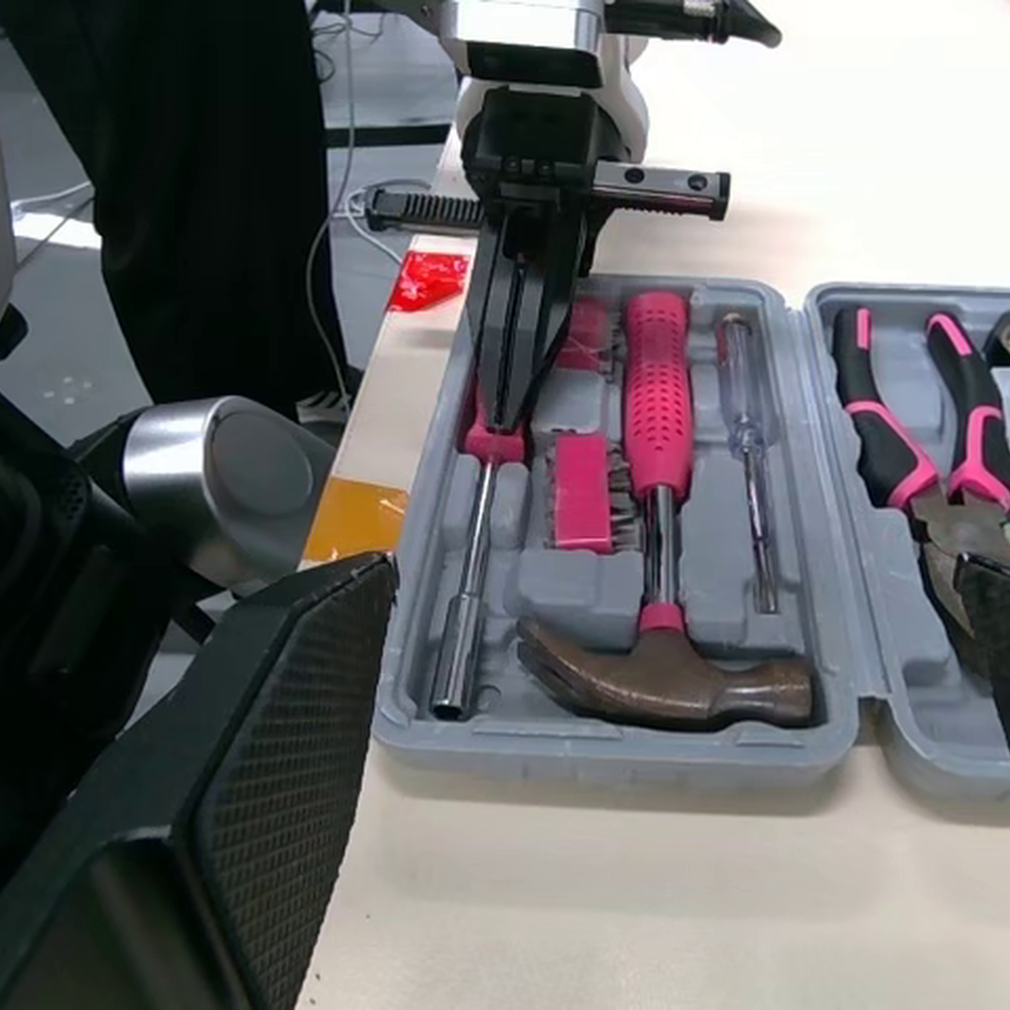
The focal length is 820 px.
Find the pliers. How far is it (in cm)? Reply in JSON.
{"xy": [958, 520], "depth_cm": 23.6}
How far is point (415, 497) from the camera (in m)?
0.239
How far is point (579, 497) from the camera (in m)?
0.240
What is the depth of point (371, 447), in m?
0.278
